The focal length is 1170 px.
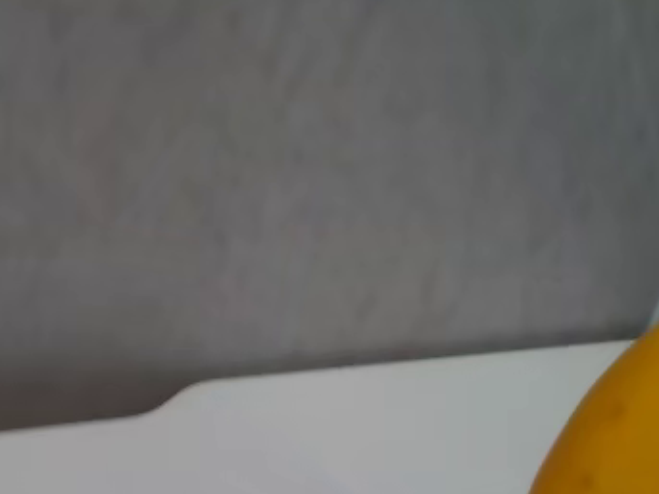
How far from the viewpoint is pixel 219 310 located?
63.3 centimetres

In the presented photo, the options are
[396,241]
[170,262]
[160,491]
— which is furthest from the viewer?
[396,241]

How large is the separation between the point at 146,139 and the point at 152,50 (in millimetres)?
44

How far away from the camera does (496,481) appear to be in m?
0.625

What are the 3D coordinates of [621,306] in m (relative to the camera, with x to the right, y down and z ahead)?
(0.200, 0.041, 0.807)

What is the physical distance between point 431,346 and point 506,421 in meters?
0.075

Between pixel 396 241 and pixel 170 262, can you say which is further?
pixel 396 241

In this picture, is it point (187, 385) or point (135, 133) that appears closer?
point (135, 133)

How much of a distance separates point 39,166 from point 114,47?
0.064 meters

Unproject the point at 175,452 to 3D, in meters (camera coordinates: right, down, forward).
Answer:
(-0.077, 0.103, 0.578)

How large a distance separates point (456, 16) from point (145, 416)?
260 millimetres

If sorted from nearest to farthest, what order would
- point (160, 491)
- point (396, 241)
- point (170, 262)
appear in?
point (160, 491)
point (170, 262)
point (396, 241)

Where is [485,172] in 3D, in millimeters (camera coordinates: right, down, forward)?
(89, -43, 675)

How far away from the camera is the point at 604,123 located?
0.703m

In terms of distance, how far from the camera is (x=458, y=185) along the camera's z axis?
2.195 feet

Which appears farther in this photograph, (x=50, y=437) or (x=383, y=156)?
(x=383, y=156)

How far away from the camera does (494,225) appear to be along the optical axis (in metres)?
0.702

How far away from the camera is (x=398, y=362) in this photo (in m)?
0.718

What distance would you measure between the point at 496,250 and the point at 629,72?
0.418 feet

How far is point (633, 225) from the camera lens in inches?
30.23

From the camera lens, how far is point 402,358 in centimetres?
72.5

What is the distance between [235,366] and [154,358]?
0.173 ft

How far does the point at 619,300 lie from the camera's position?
80.3cm
